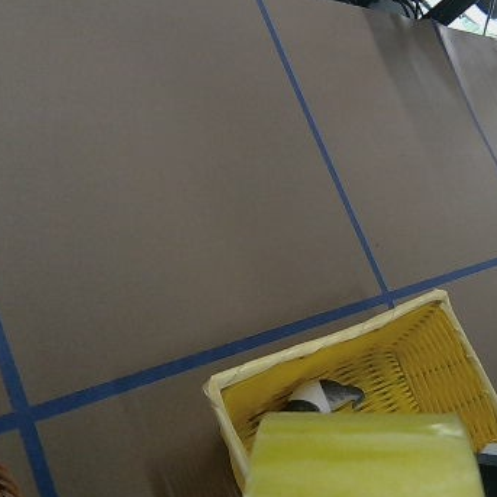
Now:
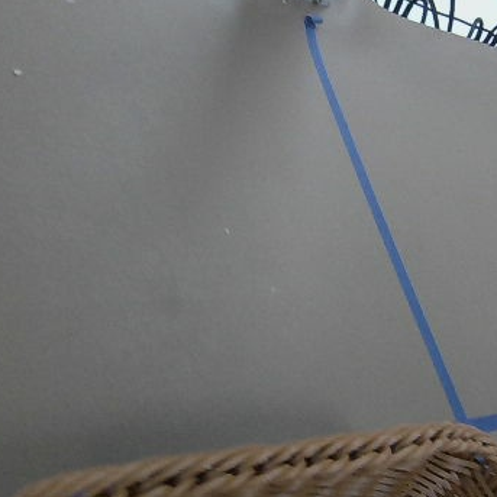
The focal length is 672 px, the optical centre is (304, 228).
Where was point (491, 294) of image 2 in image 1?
[98, 262]
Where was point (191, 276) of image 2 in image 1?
out of view
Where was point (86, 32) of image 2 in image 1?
out of view
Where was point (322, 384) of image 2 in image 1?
out of view
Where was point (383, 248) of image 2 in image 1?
out of view
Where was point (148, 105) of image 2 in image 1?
out of view
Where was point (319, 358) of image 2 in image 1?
out of view
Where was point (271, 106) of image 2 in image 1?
out of view
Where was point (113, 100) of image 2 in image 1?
out of view
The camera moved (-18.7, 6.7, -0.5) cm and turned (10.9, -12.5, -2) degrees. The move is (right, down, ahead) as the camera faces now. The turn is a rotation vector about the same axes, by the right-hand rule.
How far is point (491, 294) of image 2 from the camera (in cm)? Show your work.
In image 1: (98, 262)
Lens distortion: small
Corrected for the turn = (98, 262) rotated by (-10.9, 12.5, 2) degrees = (244, 385)
Parallax in x = 244 - 491 = -247 px
Pixels from centre = 244 - 304 = -60 px
Depth = (focal length · move right - pixels from centre · move ahead) / parallax = (672 · (-18.7) - (-60) · (-0.5)) / (-247) = (-12566.4 - 30) / (-247) = -12596.4 / (-247) = 51.0 cm
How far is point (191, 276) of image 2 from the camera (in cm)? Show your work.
In image 1: out of view, so can't triangulate
Depth ≈ 37.2 cm
